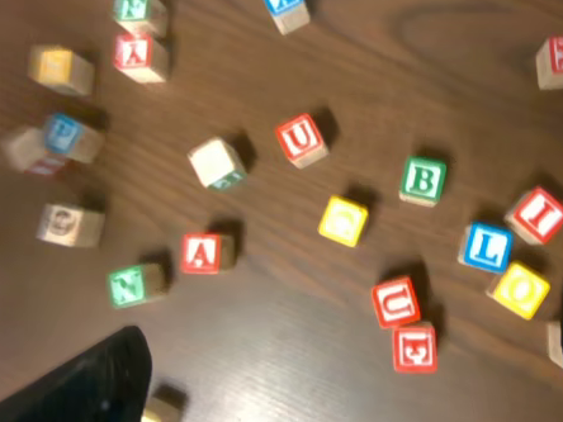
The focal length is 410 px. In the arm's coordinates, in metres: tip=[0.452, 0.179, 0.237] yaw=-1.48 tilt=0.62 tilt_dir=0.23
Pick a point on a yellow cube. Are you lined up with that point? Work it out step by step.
Yellow cube: at (341, 223)
Where the gripper would land if it went straight down: (374, 296)
Offset right in the picture ≈ -0.024 m
Offset up in the picture ≈ 0.054 m
Picture right, in the arm's axes = (cos(yaw), sin(yaw)) = (cos(-1.48), sin(-1.48)) = (0.091, -0.996)
Picture up, in the arm's axes = (-sin(yaw), cos(yaw)) = (0.996, 0.091)
Move = offset right * picture right + offset up * picture up = -0.024 * (0.091, -0.996) + 0.054 * (0.996, 0.091) = (0.052, 0.029) m
Target = tip + move = (0.452, 0.179) + (0.052, 0.029) = (0.504, 0.208) m
Distance to move = sqrt(0.052^2 + 0.029^2) = 0.060 m
Lined up (within 0.02 m)? 0.060 >= 0.02, so no
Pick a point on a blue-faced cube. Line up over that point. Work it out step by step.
Blue-faced cube: at (485, 250)
Where the gripper would land if it went straight down: (374, 296)
Offset right in the picture ≈ 0.080 m
Offset up in the picture ≈ 0.034 m
Picture right, in the arm's axes = (cos(yaw), sin(yaw)) = (cos(-1.48), sin(-1.48)) = (0.091, -0.996)
Picture up, in the arm's axes = (-sin(yaw), cos(yaw)) = (0.996, 0.091)
Move = offset right * picture right + offset up * picture up = 0.080 * (0.091, -0.996) + 0.034 * (0.996, 0.091) = (0.041, -0.077) m
Target = tip + move = (0.452, 0.179) + (0.041, -0.077) = (0.493, 0.102) m
Distance to move = sqrt(0.041^2 + (-0.077)^2) = 0.087 m
Lined up already (within 0.02 m)? 0.087 >= 0.02, so no
